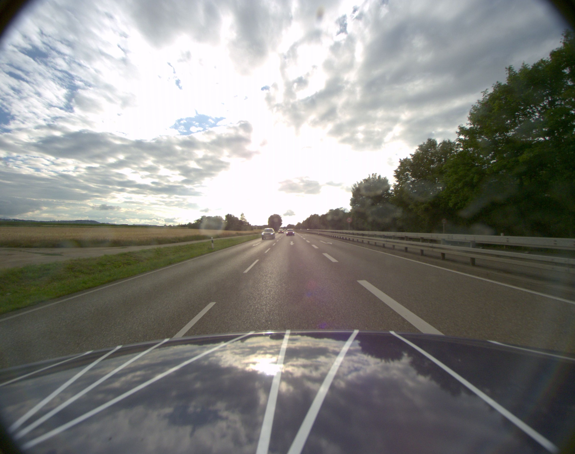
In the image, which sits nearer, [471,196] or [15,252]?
[15,252]

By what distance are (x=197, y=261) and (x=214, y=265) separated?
6.90ft

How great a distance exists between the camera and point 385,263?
9.02 m

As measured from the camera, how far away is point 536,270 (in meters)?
4.72

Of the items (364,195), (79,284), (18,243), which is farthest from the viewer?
(364,195)

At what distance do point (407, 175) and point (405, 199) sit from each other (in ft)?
12.5

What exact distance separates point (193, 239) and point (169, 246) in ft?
27.2

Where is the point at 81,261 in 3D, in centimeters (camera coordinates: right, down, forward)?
(-1062, 163, 1035)

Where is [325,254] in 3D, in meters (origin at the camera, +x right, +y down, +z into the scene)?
(2.26, 1.53, 12.33)

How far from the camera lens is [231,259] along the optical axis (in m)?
11.2

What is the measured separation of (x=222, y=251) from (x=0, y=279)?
9.86 metres

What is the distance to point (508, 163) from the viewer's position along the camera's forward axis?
14374 millimetres

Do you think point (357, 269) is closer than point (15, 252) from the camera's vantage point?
Yes

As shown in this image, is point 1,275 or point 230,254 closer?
point 1,275

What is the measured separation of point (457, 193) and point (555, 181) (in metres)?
6.37

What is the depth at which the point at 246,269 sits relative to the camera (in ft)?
28.0

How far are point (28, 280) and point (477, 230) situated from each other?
30890 mm

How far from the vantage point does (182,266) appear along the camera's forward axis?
964 cm

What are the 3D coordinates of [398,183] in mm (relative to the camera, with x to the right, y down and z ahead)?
(16186, -6760, 29694)

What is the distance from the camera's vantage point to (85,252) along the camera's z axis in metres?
14.5

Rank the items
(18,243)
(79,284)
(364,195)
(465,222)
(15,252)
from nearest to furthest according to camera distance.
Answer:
1. (79,284)
2. (15,252)
3. (18,243)
4. (465,222)
5. (364,195)

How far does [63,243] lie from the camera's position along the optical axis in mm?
16565

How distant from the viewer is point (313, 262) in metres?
9.62
